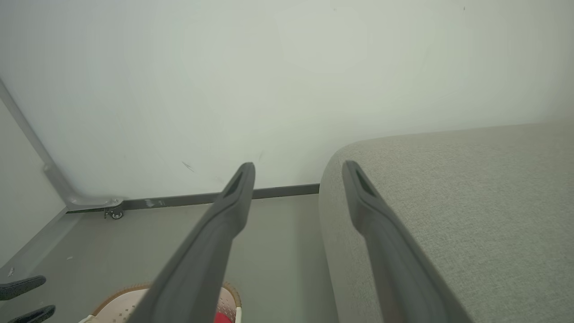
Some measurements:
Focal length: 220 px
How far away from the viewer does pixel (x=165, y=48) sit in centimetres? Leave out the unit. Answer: 59.2
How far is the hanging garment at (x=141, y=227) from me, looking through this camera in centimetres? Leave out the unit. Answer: No hanging garment in this image.
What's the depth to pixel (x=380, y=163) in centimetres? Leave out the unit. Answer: 39.5
